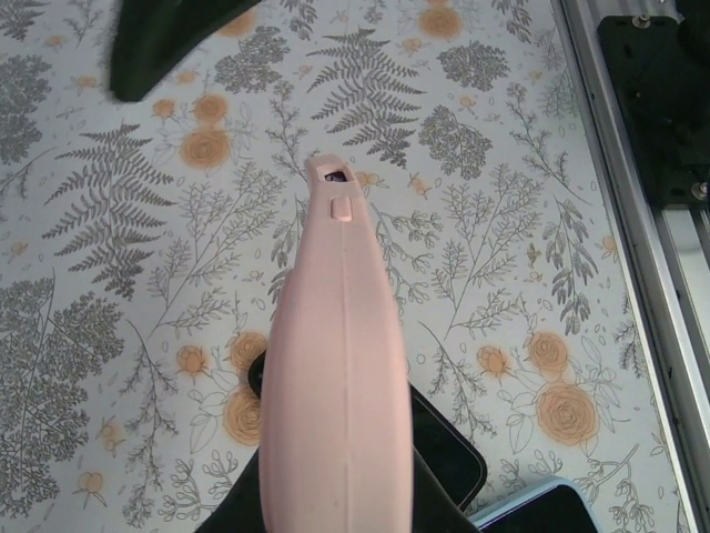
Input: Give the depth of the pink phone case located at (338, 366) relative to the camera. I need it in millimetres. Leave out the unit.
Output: 69
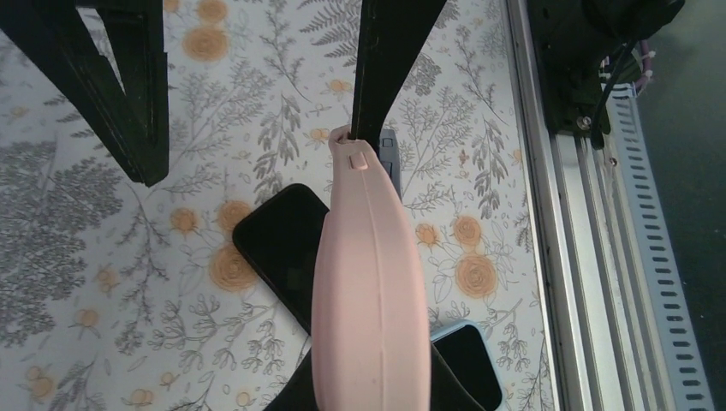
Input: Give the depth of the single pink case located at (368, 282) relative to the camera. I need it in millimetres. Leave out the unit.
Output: 67
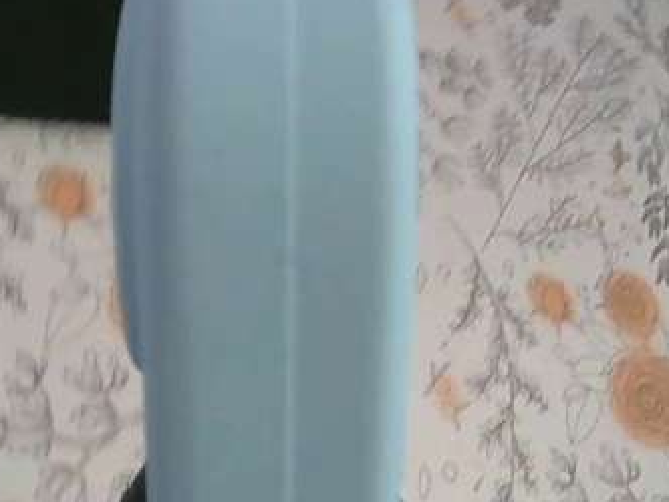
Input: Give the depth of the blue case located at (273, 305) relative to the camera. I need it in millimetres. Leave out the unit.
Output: 46
